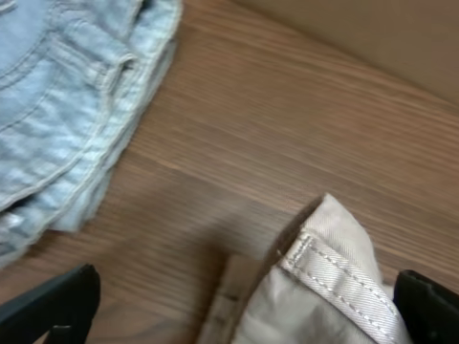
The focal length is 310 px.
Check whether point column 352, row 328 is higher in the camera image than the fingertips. no
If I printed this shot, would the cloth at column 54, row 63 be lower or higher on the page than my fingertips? higher
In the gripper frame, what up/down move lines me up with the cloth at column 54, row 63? 50 millimeters up
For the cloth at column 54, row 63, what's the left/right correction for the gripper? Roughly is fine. 117 millimeters to the left
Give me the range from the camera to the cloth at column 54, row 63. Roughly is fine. 187 millimeters
